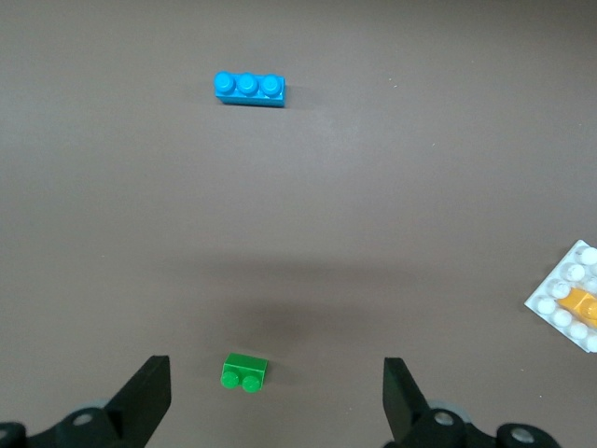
Taken left-right from the claw, the blue brick at (247,89) is located 6 centimetres left.
Seen from the wrist camera, the green brick at (243,371) is offset from the fingertips by 8 centimetres left.
Seen from the hand camera, aiming at the green brick at (243,371) calls for a shift down.
